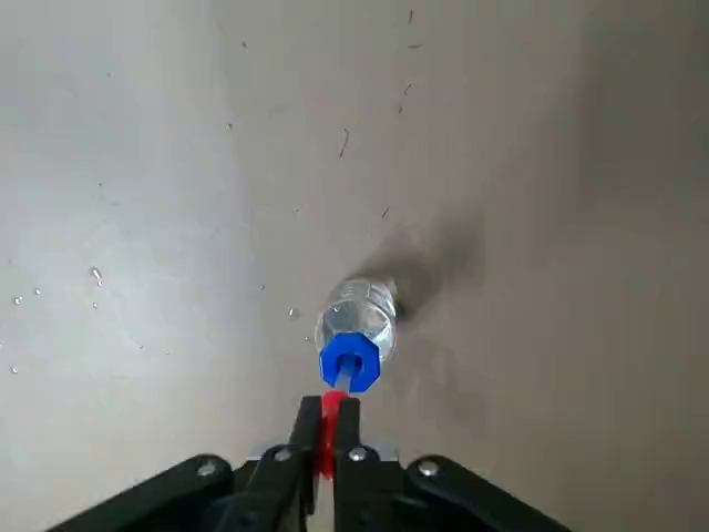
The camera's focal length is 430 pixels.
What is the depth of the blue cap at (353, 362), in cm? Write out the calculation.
Real size ~ 3.4 cm
Endpoints: (320, 362), (379, 362)
Size in pixels = 379 - 320 = 59 px
Depth = focal length * real size / size in pixels = 430 * 3.4 / 59 = 24.8 cm
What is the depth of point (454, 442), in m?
0.382
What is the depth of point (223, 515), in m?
0.080
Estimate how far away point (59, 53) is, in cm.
31.1
